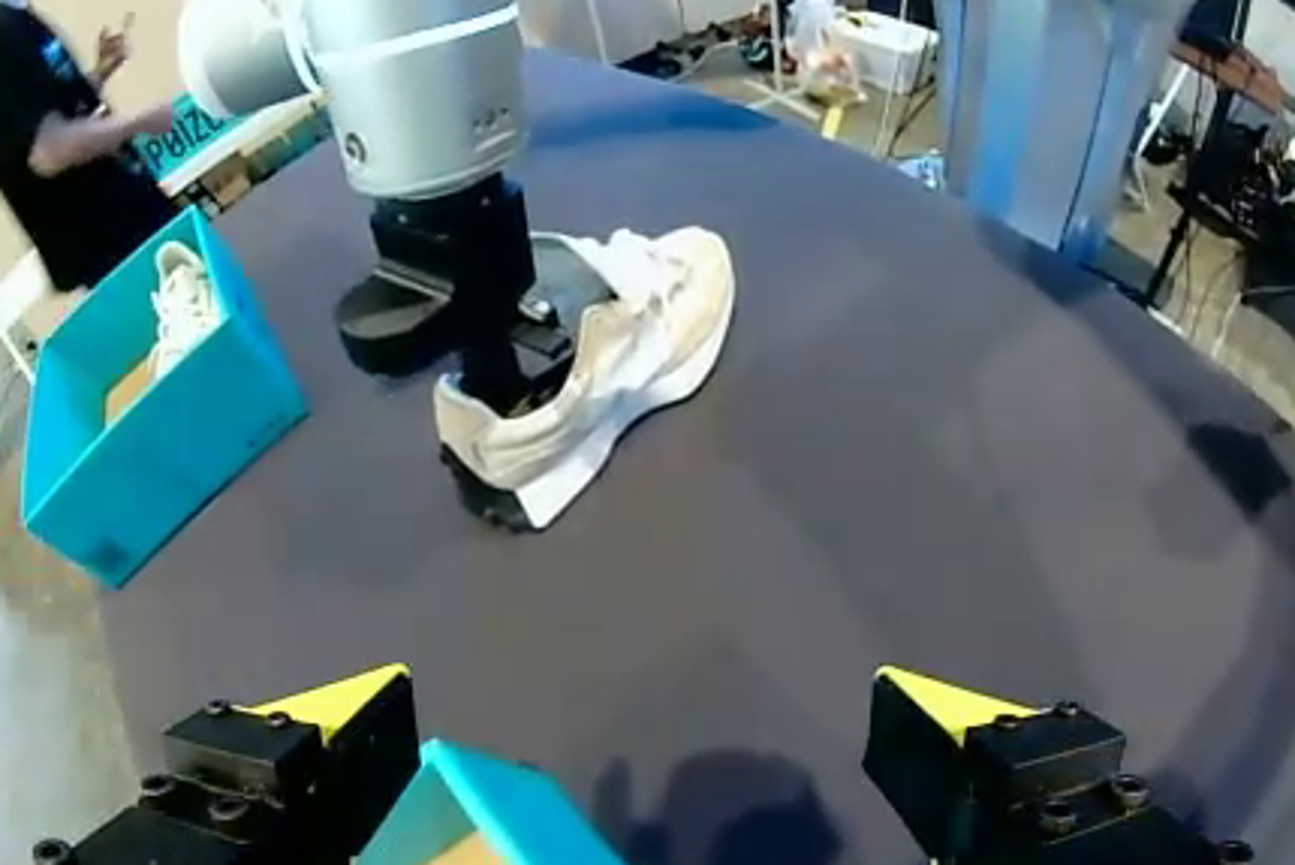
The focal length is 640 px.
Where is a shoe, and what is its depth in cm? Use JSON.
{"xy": [649, 339], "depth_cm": 43.9}
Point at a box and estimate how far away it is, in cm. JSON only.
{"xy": [106, 489], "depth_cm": 42.6}
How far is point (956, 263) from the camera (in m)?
0.536
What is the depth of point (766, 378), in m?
0.496
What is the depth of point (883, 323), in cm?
50.8
